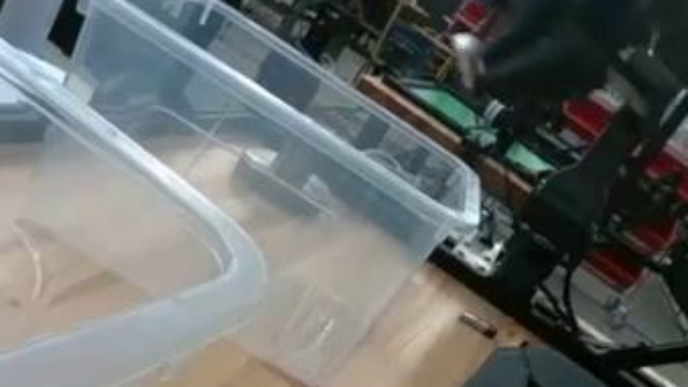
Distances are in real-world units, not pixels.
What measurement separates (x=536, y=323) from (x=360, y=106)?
13.78 inches

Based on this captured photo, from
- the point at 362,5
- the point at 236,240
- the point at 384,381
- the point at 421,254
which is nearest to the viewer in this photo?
the point at 236,240

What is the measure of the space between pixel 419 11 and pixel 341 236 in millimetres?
4758

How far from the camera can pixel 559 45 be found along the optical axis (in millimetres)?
424

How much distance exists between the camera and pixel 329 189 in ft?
1.259

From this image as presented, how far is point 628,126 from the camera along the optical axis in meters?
0.683

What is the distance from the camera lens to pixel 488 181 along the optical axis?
1.655 meters

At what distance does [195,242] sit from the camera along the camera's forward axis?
20.7cm

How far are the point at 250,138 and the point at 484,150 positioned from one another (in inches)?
55.08

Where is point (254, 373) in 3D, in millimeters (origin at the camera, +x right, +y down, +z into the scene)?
(-53, 111, 410)

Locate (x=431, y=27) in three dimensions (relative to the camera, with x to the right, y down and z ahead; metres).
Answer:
(0.649, -1.204, 4.889)

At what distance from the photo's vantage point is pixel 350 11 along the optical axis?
507.0cm

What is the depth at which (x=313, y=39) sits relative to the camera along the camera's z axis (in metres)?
5.165

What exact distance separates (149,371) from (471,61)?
352mm

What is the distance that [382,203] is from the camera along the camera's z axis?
0.380 meters

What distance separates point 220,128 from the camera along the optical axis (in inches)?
14.98

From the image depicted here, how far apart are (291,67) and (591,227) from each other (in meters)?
0.361

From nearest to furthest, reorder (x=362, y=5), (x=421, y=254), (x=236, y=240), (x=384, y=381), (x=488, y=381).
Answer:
1. (x=488, y=381)
2. (x=236, y=240)
3. (x=421, y=254)
4. (x=384, y=381)
5. (x=362, y=5)

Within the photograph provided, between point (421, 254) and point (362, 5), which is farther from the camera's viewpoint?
point (362, 5)

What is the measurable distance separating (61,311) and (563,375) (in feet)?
1.137

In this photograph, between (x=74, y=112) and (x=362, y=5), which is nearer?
(x=74, y=112)

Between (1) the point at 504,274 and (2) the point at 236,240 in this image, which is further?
(1) the point at 504,274

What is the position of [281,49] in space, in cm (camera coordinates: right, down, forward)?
(-4.5, -10.9, 53.4)
